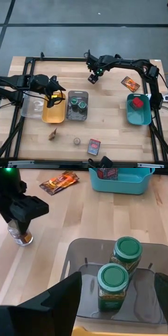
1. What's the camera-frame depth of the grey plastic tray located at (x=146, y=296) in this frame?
~31 cm.
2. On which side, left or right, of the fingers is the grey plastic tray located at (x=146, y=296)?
Right.
